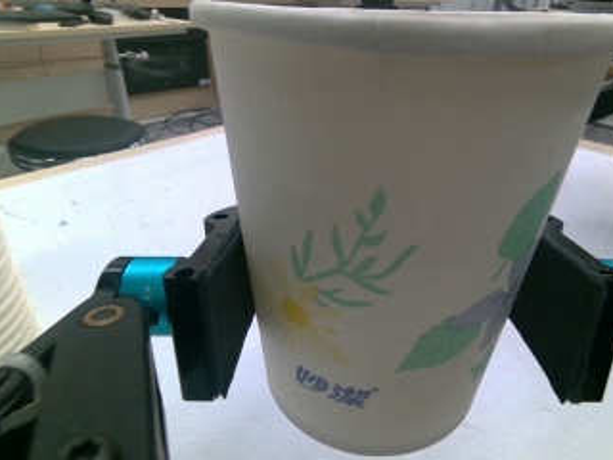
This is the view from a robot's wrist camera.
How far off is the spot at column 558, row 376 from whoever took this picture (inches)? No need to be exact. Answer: 3 inches
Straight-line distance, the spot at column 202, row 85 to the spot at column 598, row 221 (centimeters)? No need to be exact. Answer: 286 centimeters
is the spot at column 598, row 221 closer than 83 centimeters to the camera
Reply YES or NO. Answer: YES
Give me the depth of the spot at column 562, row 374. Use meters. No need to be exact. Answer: 0.08 meters
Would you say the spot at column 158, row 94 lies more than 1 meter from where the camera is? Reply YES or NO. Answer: YES
